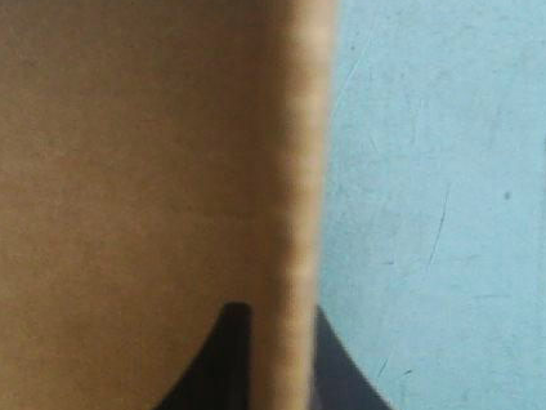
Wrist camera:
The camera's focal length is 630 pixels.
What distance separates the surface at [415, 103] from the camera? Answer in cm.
About 34.8 centimeters

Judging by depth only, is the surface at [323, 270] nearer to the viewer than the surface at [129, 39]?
No

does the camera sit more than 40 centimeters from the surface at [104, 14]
No

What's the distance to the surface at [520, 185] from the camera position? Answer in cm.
About 34.3 centimeters

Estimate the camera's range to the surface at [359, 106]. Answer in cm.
About 34.6 centimeters

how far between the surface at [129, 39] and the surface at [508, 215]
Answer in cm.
About 25.3 centimeters

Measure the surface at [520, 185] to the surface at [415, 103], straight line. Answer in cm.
About 7.0 centimeters

